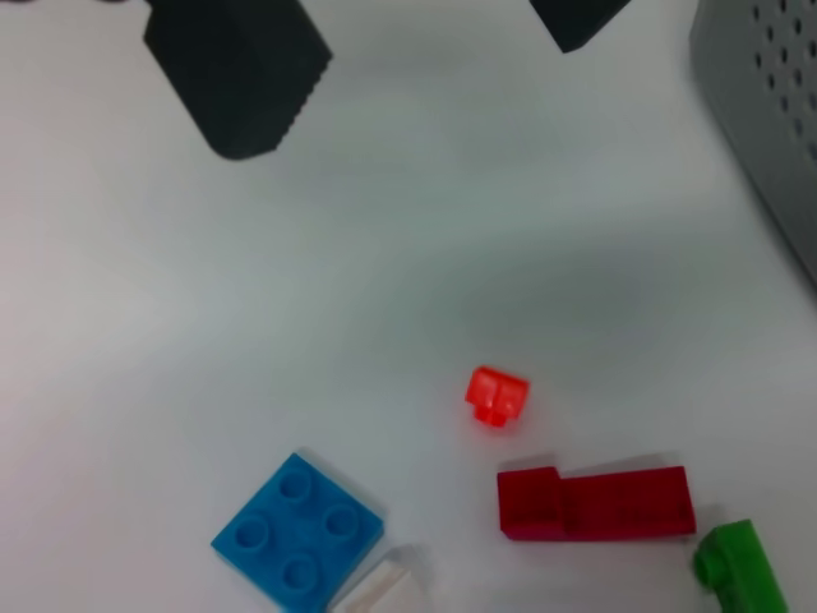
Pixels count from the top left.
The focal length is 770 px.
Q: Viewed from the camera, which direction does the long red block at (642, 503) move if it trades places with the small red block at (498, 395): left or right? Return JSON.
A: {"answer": "left"}
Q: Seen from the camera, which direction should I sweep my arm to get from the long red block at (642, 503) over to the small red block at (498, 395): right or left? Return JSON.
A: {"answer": "left"}
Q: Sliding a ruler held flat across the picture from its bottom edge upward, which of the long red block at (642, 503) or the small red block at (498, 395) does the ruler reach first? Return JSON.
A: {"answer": "the long red block"}
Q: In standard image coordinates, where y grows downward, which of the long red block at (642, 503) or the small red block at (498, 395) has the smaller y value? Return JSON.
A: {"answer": "the small red block"}
